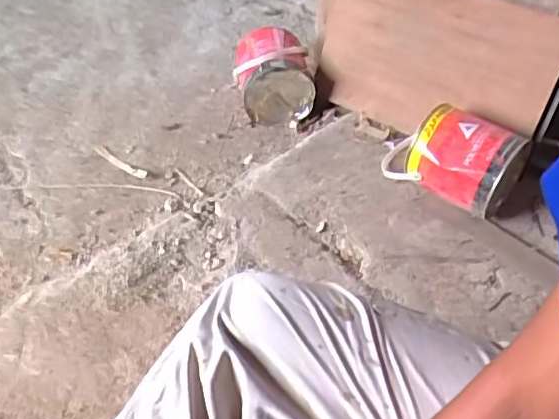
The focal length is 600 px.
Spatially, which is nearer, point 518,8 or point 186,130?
point 518,8

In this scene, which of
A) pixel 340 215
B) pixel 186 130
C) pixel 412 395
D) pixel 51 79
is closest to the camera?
pixel 412 395

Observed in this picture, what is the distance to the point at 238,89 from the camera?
142.4cm

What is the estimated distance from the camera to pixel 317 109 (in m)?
1.296

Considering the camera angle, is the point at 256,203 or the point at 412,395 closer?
the point at 412,395

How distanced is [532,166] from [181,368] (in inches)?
30.54

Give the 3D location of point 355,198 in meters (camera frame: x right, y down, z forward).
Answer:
(0.143, -0.021, 1.128)

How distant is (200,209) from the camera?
1.123m

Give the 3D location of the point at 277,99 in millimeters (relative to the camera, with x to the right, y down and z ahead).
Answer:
(-4, -231, 1264)

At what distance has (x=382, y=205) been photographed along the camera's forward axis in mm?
1112

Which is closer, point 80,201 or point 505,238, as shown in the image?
point 505,238

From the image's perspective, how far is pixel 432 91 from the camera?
118.9 cm

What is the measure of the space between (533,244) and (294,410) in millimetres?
676

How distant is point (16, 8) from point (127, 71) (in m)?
0.474

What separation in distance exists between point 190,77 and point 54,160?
40.2cm

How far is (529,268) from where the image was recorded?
3.270 feet

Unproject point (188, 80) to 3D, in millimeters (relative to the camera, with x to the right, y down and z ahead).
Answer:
(-223, -316, 1472)

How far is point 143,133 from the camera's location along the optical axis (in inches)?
51.56

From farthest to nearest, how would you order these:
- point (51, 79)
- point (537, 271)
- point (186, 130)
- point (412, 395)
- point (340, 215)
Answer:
point (51, 79), point (186, 130), point (340, 215), point (537, 271), point (412, 395)

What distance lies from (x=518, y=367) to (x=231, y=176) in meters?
0.866

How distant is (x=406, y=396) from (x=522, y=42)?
76.9cm

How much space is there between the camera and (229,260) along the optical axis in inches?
41.18

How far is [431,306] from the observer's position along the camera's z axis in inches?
38.23
